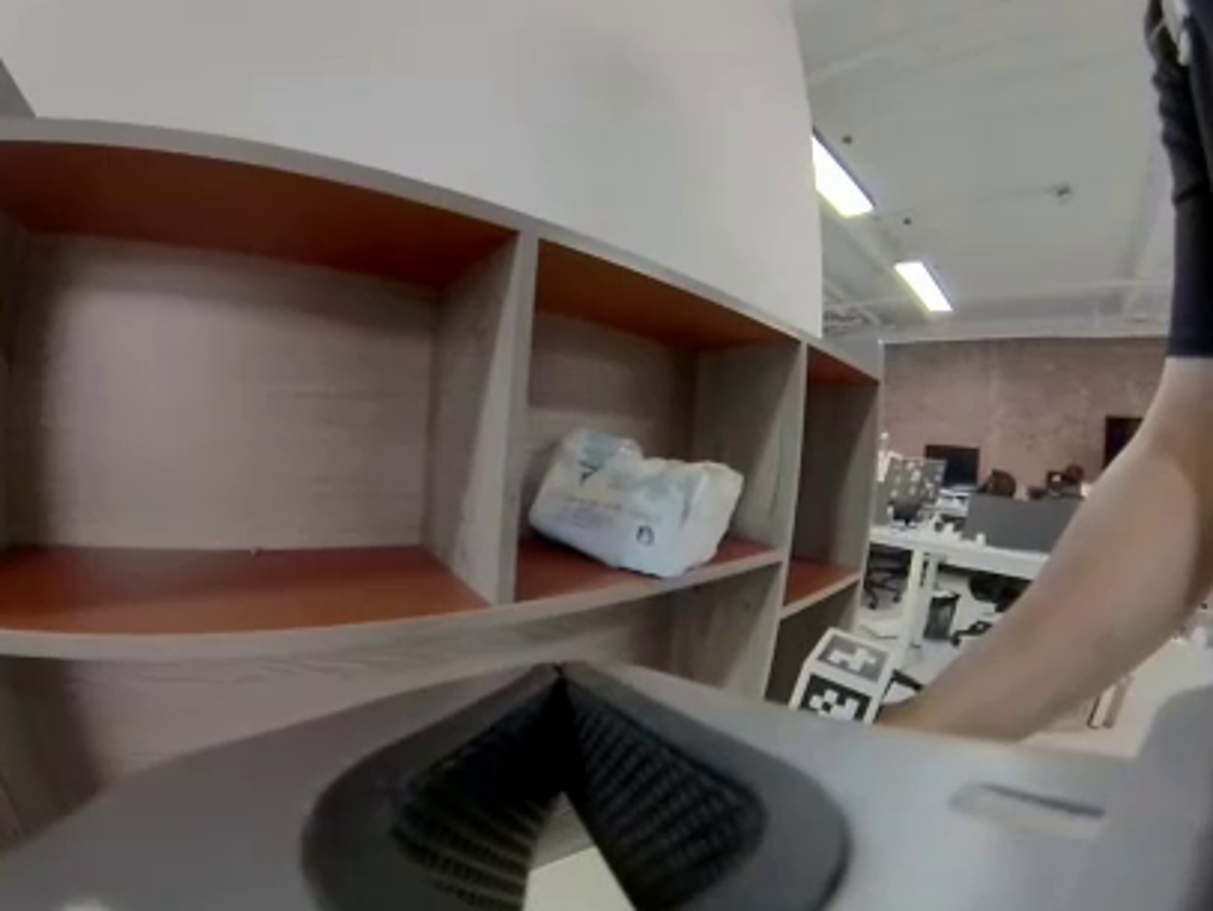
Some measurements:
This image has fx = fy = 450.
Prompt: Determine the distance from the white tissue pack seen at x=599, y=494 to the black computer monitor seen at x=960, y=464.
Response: 509.0 centimetres

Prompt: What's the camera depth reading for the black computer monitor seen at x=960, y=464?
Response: 348.9 centimetres

